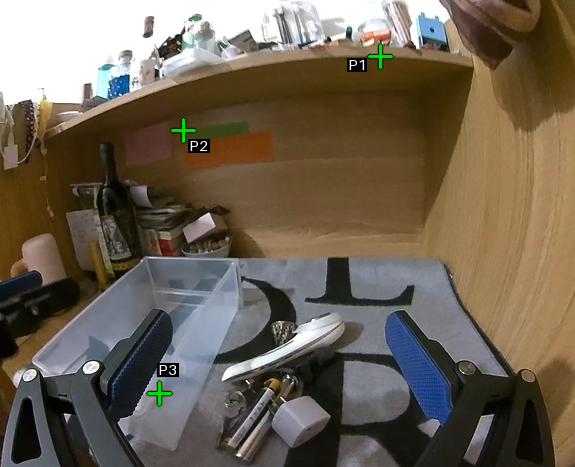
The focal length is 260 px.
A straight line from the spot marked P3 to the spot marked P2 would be 528 mm long.
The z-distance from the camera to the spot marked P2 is 509 mm.
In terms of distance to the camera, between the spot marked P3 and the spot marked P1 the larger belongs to the spot marked P1.
